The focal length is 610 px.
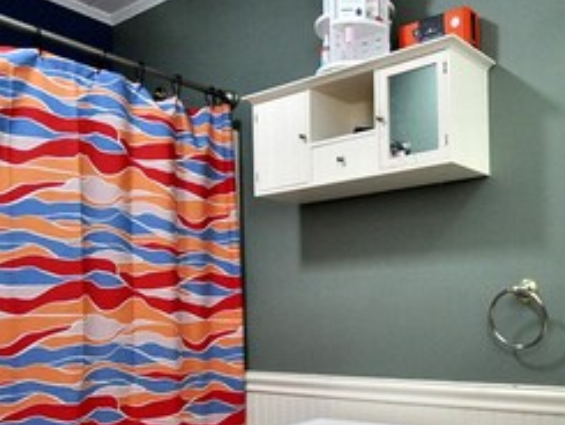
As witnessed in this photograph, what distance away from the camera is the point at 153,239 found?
2.07 meters

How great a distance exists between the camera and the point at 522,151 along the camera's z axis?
61.1 inches

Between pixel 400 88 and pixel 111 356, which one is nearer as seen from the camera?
pixel 400 88

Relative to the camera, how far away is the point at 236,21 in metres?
2.42

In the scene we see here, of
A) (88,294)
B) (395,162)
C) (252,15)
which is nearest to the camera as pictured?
(395,162)

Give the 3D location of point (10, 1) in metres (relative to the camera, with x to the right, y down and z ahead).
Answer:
(-0.98, -0.76, 2.72)

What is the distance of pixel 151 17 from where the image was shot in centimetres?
282

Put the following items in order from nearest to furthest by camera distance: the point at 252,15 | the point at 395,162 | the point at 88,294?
the point at 395,162 < the point at 88,294 < the point at 252,15

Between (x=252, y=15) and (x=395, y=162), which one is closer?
(x=395, y=162)

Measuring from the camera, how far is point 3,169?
1.85 meters

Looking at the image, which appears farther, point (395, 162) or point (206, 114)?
point (206, 114)

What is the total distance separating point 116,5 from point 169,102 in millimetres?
935

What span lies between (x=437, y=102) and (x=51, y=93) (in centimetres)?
109

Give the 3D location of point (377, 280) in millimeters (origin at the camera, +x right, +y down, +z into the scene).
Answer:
(299, 211, 1838)

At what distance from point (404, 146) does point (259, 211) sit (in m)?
0.78

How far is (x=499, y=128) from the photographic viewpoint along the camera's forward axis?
63.2 inches

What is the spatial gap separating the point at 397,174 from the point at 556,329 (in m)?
0.58

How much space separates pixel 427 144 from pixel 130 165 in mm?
971

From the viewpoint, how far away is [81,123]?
2004mm

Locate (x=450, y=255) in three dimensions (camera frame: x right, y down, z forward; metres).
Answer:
(0.48, 0.12, 1.66)

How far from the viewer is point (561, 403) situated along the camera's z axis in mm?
1349

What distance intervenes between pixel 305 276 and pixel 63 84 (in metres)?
0.89

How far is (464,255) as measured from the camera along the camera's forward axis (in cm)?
163
